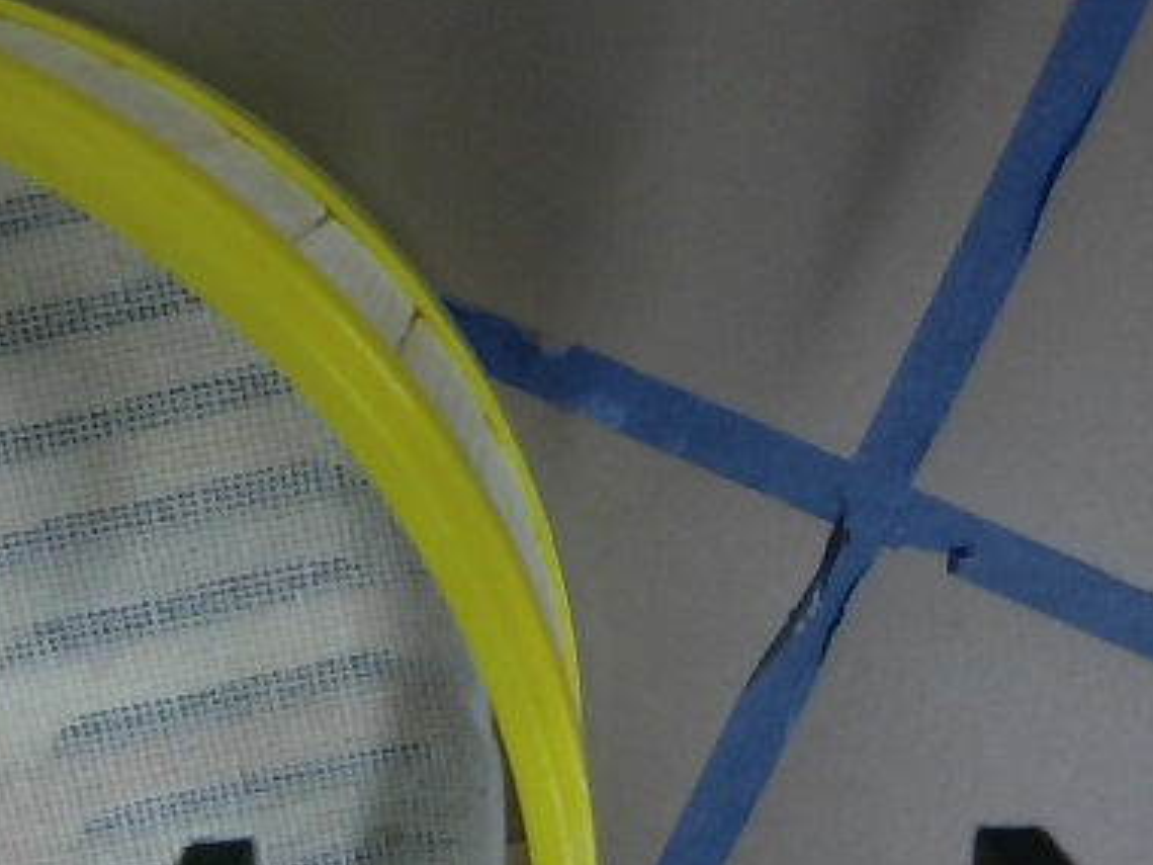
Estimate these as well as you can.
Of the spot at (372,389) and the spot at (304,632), the spot at (304,632) is lower.
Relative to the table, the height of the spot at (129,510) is 2.2cm.
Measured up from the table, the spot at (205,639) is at 2.1cm.
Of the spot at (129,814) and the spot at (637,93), the spot at (129,814) is higher.
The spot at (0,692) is 2.1cm above the table.
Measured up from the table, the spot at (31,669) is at 2.1cm.
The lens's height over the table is 20.2cm.
